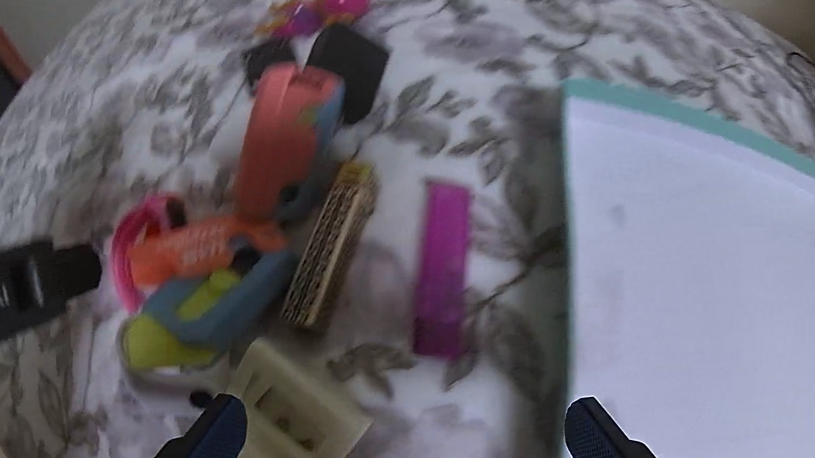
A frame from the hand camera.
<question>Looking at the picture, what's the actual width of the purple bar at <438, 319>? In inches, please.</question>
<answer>0.8 in</answer>
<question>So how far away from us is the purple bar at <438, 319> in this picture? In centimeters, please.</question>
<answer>15.4 cm</answer>
